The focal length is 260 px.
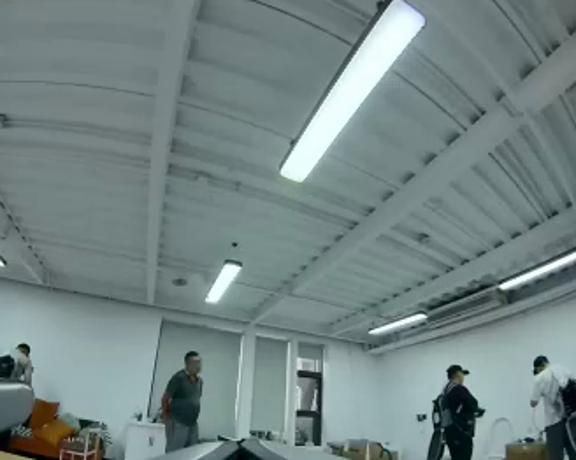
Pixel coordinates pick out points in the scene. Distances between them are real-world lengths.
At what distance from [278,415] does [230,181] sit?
13.754 feet

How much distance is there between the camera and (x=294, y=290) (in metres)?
3.486

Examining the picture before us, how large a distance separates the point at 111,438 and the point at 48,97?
4.181 m

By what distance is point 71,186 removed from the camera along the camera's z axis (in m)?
2.048

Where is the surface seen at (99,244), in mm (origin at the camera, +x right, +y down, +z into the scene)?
(-2305, 62, 2813)

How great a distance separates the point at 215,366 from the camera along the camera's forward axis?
158.10 inches

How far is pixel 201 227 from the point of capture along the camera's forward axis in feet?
8.836

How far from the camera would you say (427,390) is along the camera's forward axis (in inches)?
160.98

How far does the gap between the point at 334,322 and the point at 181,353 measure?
2.998 meters

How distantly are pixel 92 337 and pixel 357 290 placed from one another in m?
4.226

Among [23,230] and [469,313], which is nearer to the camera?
[23,230]

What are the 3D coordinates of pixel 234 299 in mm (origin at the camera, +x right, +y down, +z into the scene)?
(-871, 1118, 4178)

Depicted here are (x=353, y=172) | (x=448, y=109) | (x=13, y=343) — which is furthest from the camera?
(x=13, y=343)

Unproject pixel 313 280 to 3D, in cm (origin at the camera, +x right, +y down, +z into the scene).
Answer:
(31.3, 58.7, 316.7)

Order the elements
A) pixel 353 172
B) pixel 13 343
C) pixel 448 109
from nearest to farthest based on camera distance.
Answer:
pixel 448 109
pixel 353 172
pixel 13 343

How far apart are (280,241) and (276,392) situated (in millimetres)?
3167

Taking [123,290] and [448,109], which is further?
[123,290]

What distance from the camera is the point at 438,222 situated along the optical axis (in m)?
2.591

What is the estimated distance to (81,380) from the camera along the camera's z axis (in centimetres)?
275.6

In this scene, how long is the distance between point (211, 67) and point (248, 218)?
1.410 m

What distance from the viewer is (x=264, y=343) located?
471.0 cm

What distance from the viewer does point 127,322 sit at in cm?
363.1

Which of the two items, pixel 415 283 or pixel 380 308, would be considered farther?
pixel 380 308
